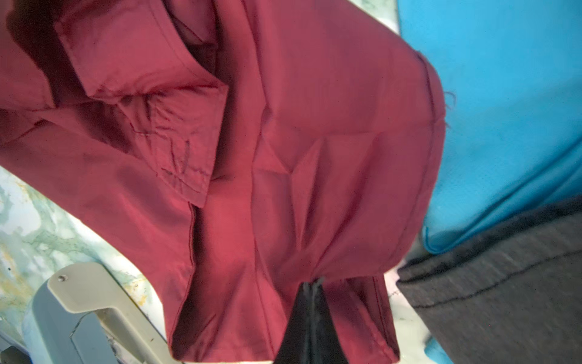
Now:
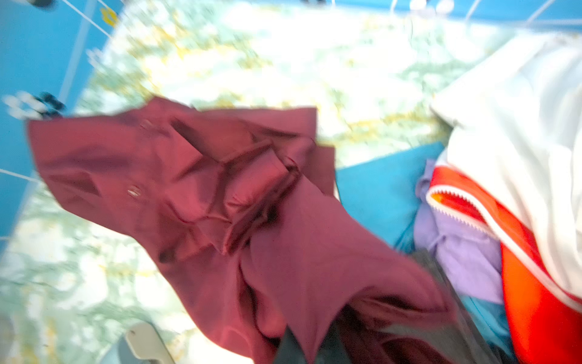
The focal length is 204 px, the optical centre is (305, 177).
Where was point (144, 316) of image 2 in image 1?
[89, 252]
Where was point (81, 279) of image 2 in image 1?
[8, 201]
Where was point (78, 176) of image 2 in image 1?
out of view
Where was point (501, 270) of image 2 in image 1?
out of view
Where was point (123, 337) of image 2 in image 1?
[45, 285]
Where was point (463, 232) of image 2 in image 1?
out of view
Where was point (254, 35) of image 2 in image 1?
out of view
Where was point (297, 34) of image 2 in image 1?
out of view
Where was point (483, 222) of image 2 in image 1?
out of view
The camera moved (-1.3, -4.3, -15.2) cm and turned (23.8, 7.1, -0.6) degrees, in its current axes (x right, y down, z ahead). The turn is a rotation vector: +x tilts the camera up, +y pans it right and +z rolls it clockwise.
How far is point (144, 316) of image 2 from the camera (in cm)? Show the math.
Match in image 1: (89, 252)
Lens distortion: small, but non-square pixels can throw off triangulation
Estimated depth ≈ 28.3 cm
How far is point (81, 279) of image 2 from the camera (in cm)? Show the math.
Match in image 1: (8, 201)
Lens distortion: small, but non-square pixels can throw off triangulation
Estimated depth ≈ 30.8 cm
